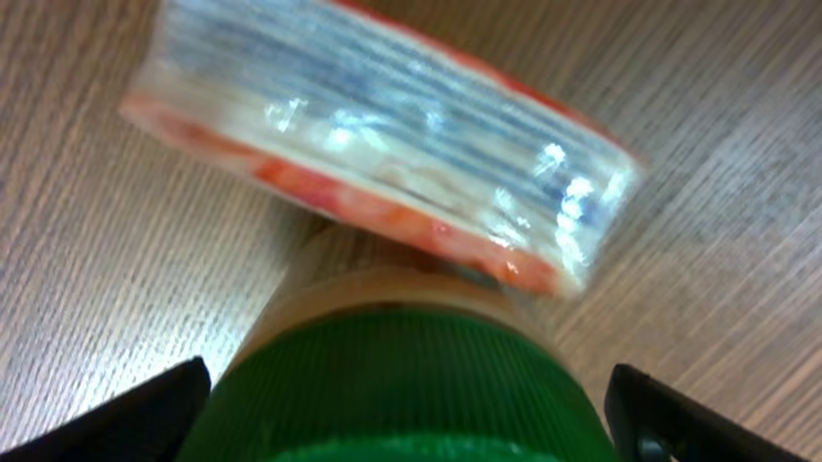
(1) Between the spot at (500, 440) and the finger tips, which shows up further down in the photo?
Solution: the spot at (500, 440)
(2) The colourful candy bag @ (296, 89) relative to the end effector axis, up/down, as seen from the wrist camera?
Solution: up by 2.4 in
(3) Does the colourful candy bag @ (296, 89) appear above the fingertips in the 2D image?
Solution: yes
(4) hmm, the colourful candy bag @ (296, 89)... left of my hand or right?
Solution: left
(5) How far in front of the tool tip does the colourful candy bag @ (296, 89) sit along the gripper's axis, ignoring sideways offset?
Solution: approximately 1.2 in
